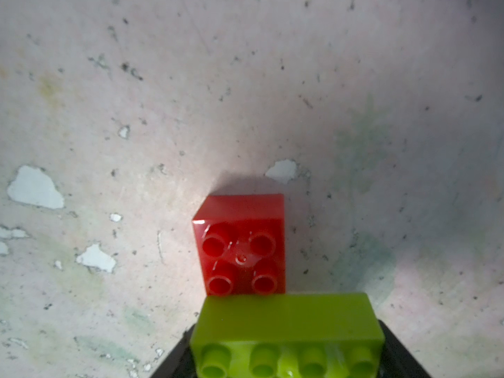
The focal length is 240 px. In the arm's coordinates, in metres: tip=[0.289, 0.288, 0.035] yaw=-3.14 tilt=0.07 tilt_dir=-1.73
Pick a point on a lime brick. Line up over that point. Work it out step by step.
Lime brick: pixel (288, 336)
Going straight down, the gripper lands at: (282, 330)
Offset right in the picture ~ 0.001 m
Offset up in the picture ~ 0.020 m (as if seen from straight overhead; perspective puts the point's pixel below the landing spot)
Picture right, in the arm's axes = (cos(yaw), sin(yaw)) = (cos(-3.14), sin(-3.14)) = (-1.000, -0.002)
Picture up, in the arm's axes = (-sin(yaw), cos(yaw)) = (0.002, -1.000)
Move = offset right * picture right + offset up * picture up = 0.001 * (-1.000, -0.002) + 0.020 * (0.002, -1.000) = (-0.001, -0.020) m
New position = tip + move = (0.289, 0.288) + (-0.001, -0.020) = (0.288, 0.268) m
Length of the move = sqrt((-0.001)**2 + (-0.020)**2) = 0.02002 m
Lined up already (within 0.02 m)? 0.02002 >= 0.02, so no
